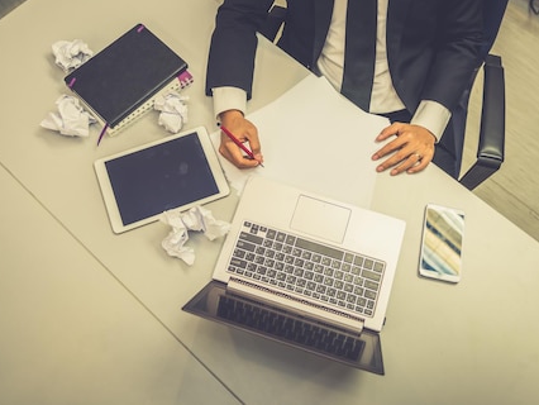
From the lens, the laptop keyboard at column 308, row 268 is about 140 centimetres away.
The camera depth at the suit sleeve at column 459, row 23 is 163 centimetres.
The camera's distance to the smartphone at column 442, row 243 comes out to 144 centimetres.
The actual distance between the tablet at column 160, row 179 and the laptop at column 306, row 272 is close to 34 centimetres.
From the lens, the laptop at column 306, row 272 is about 139 centimetres away.
